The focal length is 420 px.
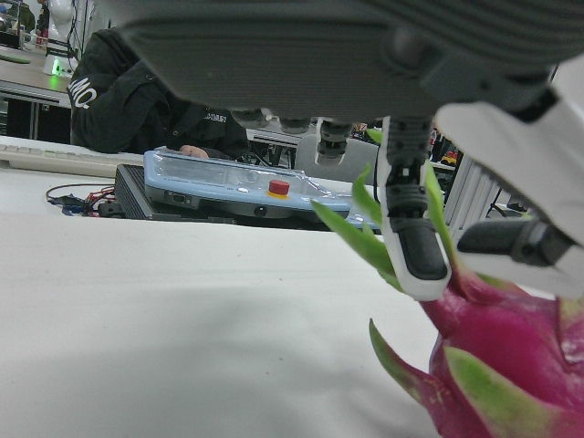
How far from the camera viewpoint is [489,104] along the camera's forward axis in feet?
0.26

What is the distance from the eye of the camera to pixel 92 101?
0.97 meters

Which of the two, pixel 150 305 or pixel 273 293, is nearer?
pixel 150 305

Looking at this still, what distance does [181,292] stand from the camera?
1.042 feet

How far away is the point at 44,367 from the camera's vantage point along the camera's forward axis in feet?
0.71

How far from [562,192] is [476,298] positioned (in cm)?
10.0

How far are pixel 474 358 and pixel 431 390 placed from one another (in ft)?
0.10

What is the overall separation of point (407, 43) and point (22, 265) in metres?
0.32

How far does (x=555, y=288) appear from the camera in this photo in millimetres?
109

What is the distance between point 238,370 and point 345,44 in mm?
217

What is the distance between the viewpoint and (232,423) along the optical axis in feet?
0.69

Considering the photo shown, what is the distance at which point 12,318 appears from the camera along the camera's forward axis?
0.801 feet

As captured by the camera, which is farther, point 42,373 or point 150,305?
point 150,305

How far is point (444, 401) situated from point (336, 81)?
14.7 centimetres

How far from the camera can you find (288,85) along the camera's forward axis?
0.08 meters

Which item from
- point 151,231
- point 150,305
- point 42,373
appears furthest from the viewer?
point 151,231

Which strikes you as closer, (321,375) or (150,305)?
(321,375)

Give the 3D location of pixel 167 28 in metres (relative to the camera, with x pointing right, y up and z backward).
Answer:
(-0.022, 0.033, -0.075)

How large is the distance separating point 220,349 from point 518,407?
172mm

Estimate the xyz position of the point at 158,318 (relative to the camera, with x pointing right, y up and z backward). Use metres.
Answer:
(-0.089, -0.067, -0.278)

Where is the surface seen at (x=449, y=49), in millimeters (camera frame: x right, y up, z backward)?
(25, 27, -68)

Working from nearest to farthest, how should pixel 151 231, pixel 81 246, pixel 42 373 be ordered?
pixel 42 373, pixel 81 246, pixel 151 231

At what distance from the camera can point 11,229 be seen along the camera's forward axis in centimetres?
34.6
